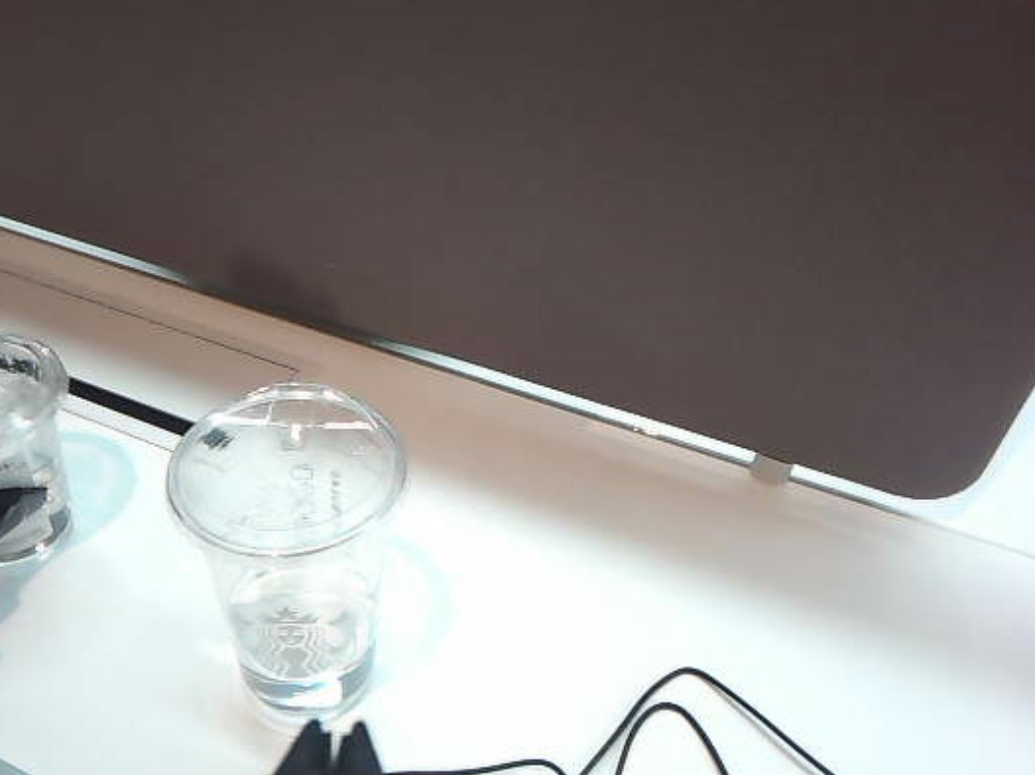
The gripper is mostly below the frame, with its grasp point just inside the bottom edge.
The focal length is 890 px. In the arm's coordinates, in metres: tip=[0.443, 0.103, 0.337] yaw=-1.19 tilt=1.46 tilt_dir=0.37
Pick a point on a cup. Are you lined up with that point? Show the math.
Cup: pixel (288, 478)
Going straight down, the gripper lands: below the image
Gap right in the image ≈ -0.042 m
Gap up in the image ≈ 0.212 m
Image right, in the arm's axes = (cos(yaw), sin(yaw)) = (cos(-1.19), sin(-1.19)) = (0.372, -0.928)
Image up, in the arm's axes = (-sin(yaw), cos(yaw)) = (0.928, 0.372)
Move = gap right × image right + gap up × image up = -0.042 × (0.372, -0.928) + 0.212 × (0.928, 0.372) = (0.181, 0.118) m
Goal = tip + move = (0.443, 0.103) + (0.181, 0.118) = (0.624, 0.221) m
Length of the move = √(0.181² + 0.118²) = 0.216 m
Lined up (within 0.02 m)? 0.216 ≥ 0.02, so no
